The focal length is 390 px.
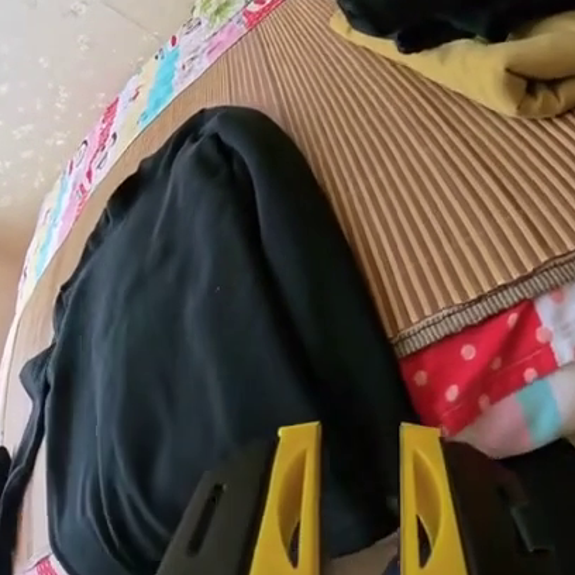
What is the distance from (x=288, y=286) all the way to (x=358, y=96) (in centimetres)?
20.8

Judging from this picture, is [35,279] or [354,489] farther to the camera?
[35,279]

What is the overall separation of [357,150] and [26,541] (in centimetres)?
69.8

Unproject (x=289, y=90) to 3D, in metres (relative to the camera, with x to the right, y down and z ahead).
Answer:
(-0.004, -0.213, 0.419)

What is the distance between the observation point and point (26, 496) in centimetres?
52.3

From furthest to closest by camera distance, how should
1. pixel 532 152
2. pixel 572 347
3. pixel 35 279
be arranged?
1. pixel 35 279
2. pixel 532 152
3. pixel 572 347

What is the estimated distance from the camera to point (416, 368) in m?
0.173

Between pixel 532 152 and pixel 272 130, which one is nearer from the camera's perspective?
pixel 532 152

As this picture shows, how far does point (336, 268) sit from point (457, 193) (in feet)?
0.257

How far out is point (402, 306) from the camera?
19.1 centimetres

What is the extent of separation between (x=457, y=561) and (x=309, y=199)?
8.84 inches

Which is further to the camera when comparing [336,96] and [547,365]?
[336,96]

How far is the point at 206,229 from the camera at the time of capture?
0.900ft

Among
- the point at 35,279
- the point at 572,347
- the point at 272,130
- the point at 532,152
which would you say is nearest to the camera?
the point at 572,347

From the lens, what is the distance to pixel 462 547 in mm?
60

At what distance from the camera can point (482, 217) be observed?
0.620 ft

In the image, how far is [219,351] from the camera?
0.220 m

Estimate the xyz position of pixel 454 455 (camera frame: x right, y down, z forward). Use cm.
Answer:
(4.3, 4.1, 8.7)

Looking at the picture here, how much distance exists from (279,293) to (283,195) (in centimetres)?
6.9

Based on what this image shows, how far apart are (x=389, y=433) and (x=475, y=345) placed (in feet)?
0.182

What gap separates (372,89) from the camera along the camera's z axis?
12.77 inches

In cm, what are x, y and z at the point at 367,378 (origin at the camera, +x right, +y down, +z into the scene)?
(3.7, 4.1, 17.8)

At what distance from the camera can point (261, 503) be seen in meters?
0.079
